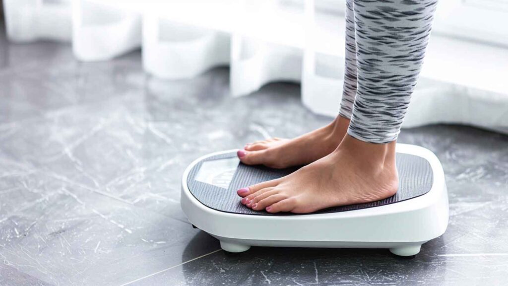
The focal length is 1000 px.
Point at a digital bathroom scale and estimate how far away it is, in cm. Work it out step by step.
Position in the image: (321, 225)
Edges: (181, 203), (447, 211)
Apparent span = sqrt((447 - 181)^2 + (211 - 203)^2) = 266 px
Actual span ≈ 38.4 cm
Depth = focal length * actual span / apparent span = 1000 * 38.4 / 266 = 144.4 cm
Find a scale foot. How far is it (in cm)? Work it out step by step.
Position in the image: (406, 250)
Edges: (389, 251), (419, 249)
Apparent span = sqrt((419 - 389)^2 + (251 - 249)^2) = 30 px
Actual span ≈ 4.3 cm
Depth = focal length * actual span / apparent span = 1000 * 4.3 / 30 = 143.3 cm
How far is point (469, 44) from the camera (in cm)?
198.8
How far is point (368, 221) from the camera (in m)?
1.424
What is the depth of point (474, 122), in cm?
191.1
